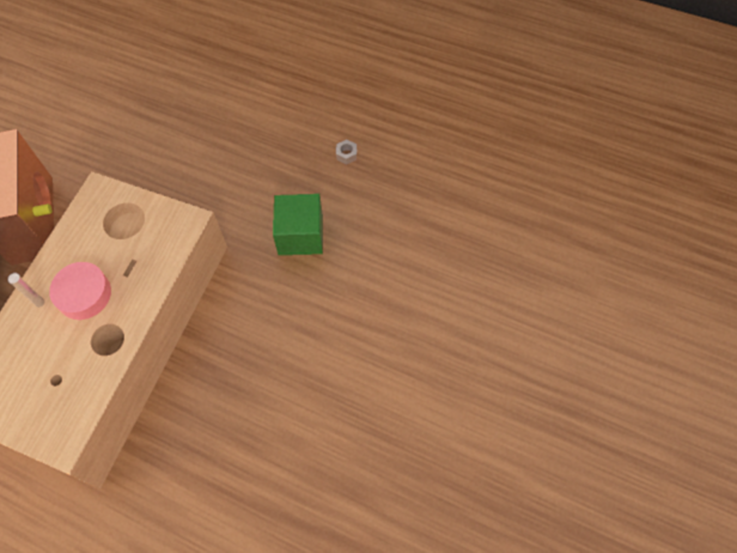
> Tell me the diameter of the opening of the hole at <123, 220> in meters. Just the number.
0.030
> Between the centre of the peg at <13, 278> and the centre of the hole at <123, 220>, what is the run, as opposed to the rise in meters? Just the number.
0.078
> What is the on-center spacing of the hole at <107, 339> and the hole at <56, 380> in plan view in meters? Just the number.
0.039
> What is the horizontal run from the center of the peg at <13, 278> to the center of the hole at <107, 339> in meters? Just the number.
0.056
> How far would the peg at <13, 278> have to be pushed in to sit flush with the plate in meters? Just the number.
0.038
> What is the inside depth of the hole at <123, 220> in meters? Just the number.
0.013
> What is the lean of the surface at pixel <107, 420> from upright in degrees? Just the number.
1
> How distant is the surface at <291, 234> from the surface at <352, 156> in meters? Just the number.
0.097
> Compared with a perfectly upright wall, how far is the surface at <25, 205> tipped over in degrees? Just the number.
0
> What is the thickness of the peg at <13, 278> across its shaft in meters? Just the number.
0.007
